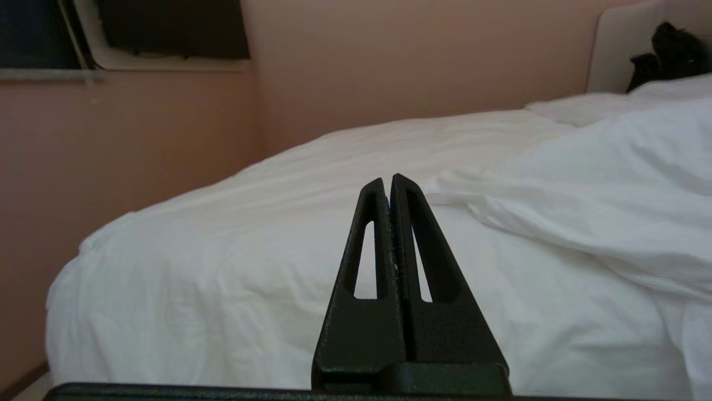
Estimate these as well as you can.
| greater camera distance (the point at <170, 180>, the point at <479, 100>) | point at <479, 100> |
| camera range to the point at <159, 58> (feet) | 6.3 |
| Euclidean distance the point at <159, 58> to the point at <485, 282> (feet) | 6.9 |
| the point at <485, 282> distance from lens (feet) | 1.6 |
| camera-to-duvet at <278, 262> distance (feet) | 1.9 |
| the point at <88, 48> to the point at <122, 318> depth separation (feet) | 2.8 |
